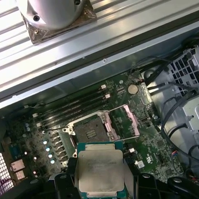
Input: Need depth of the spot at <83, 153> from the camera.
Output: ~15.3 centimeters
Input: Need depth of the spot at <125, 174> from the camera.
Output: ~14.8 centimeters
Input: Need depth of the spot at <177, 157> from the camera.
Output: ~33.6 centimeters
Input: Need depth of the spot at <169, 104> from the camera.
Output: ~35.7 centimeters
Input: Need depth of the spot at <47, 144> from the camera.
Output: ~32.8 centimeters
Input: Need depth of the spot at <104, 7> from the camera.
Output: ~38.3 centimeters
